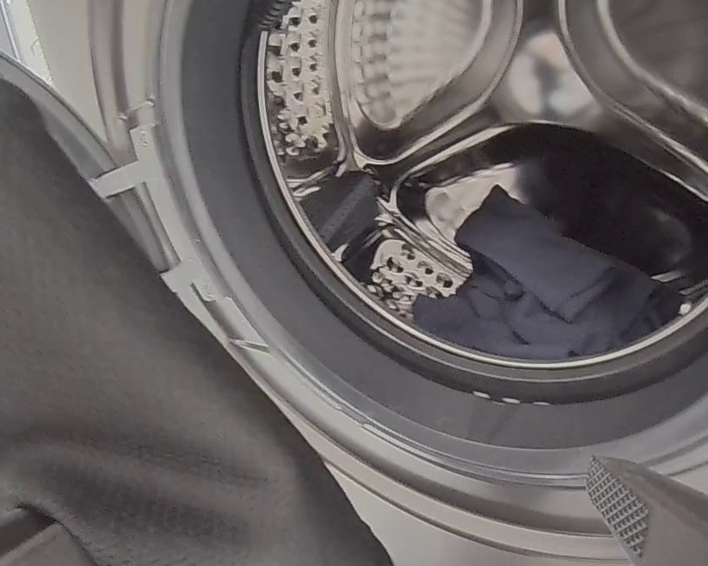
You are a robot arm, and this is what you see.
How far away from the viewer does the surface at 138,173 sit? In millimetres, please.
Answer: 271 millimetres
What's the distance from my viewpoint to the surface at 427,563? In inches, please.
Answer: 14.2 inches
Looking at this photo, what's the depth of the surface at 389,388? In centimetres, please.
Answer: 28.7 centimetres
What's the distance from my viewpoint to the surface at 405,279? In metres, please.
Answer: 0.520 metres
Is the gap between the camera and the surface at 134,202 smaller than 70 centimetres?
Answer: Yep
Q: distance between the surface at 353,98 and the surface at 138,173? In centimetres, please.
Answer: 30.7 centimetres
